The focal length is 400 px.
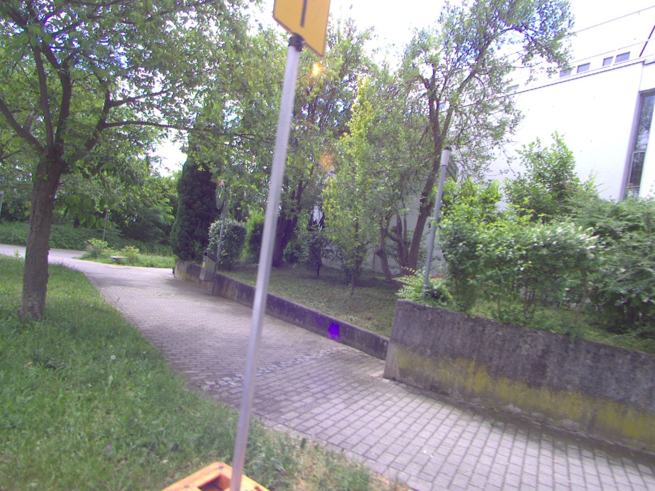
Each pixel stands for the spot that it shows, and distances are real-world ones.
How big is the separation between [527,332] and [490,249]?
97cm

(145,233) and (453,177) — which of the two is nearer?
(453,177)

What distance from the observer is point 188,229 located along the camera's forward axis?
14794mm

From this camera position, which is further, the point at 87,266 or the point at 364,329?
the point at 87,266

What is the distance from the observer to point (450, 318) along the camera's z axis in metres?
4.92

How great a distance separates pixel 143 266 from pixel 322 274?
34.2 feet

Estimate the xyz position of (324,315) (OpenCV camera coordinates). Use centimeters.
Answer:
(-6, 127, 762)

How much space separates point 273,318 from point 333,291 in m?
2.17

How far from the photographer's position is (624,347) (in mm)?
4825

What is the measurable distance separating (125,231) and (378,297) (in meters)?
25.8

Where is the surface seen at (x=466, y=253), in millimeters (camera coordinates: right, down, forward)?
(1663, 92, 4911)

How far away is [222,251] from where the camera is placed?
42.7 feet

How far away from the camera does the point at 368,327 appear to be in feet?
23.1

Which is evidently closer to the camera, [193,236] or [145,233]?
[193,236]

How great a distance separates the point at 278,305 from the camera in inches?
355

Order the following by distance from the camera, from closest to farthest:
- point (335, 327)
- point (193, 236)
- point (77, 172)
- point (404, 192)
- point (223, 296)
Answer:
point (77, 172) → point (335, 327) → point (404, 192) → point (223, 296) → point (193, 236)

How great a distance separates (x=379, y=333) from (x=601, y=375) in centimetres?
318

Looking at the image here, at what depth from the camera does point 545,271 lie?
183 inches

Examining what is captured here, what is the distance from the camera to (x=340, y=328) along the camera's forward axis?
7180 millimetres

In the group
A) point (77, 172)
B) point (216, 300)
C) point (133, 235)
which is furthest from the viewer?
point (133, 235)

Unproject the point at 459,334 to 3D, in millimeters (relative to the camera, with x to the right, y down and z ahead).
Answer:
(1563, 1018, 4851)

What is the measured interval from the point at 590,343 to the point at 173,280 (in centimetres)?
1347

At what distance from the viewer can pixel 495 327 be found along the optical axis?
4.69 metres
